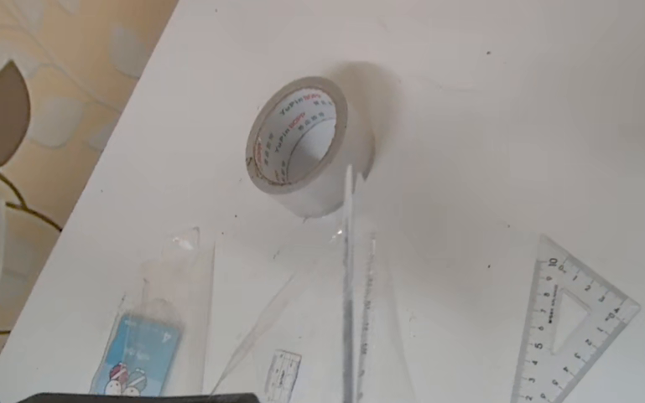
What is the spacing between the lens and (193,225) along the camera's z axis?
0.538 m

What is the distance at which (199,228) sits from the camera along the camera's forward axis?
1.744ft

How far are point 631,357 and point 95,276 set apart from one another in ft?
1.633

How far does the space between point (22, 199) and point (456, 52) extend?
526mm

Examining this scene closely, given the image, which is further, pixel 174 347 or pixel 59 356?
pixel 59 356

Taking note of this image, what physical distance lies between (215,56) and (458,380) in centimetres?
41.6

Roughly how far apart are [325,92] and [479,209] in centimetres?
14.7

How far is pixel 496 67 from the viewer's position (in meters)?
0.425

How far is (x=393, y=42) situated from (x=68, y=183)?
454 millimetres

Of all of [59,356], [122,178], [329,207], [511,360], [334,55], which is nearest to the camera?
[511,360]

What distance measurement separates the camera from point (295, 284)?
0.449m

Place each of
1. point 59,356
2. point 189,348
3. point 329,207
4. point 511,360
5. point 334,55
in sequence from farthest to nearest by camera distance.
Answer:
point 59,356 → point 334,55 → point 189,348 → point 329,207 → point 511,360

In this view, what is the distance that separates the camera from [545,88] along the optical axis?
398mm

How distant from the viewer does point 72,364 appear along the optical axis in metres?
0.555

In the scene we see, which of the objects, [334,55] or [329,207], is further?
[334,55]

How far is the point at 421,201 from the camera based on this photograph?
16.37 inches

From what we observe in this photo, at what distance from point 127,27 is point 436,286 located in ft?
1.781

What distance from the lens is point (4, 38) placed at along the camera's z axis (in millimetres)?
631

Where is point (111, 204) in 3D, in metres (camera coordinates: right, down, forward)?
(-0.230, 0.005, 0.621)

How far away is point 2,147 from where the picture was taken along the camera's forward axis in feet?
2.138

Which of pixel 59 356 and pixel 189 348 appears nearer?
pixel 189 348

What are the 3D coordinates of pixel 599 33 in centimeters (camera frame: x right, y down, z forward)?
(19.1, -10.7, 39.3)

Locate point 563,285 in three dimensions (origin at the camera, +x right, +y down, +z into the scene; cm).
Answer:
(14.9, 4.9, 34.1)
